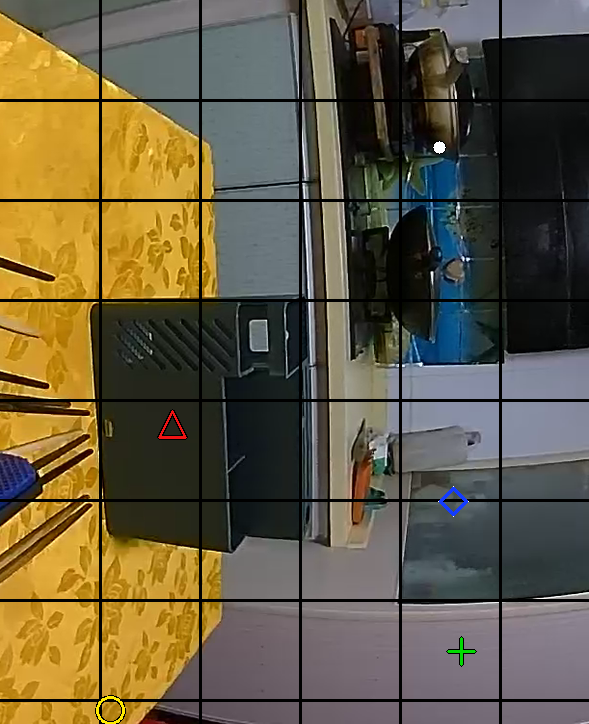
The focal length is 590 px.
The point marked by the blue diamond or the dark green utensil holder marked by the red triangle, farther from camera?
Looking at the point marked by the blue diamond and the dark green utensil holder marked by the red triangle, the one further back is the point marked by the blue diamond.

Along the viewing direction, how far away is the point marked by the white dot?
The point marked by the white dot has a depth from the camera of 1321 millimetres.

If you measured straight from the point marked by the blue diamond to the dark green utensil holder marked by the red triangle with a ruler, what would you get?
distance from the point marked by the blue diamond to the dark green utensil holder marked by the red triangle is roughly 1172 millimetres

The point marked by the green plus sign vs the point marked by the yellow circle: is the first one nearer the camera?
no

